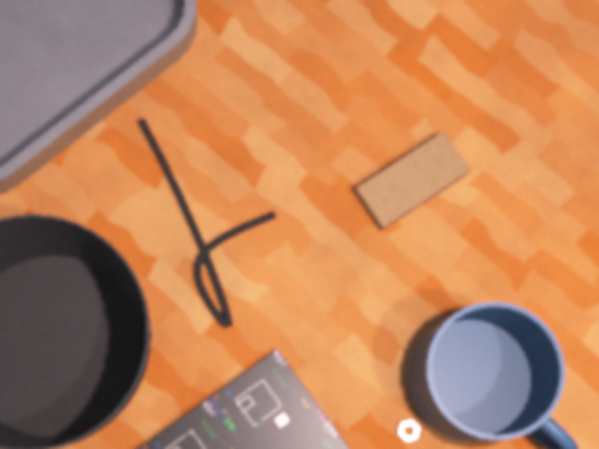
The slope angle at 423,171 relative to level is 0 deg.
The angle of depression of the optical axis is 78 deg.
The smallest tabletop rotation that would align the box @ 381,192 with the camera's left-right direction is 34 deg.
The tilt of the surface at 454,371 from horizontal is 0 deg.
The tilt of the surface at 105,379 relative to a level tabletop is 0 deg.
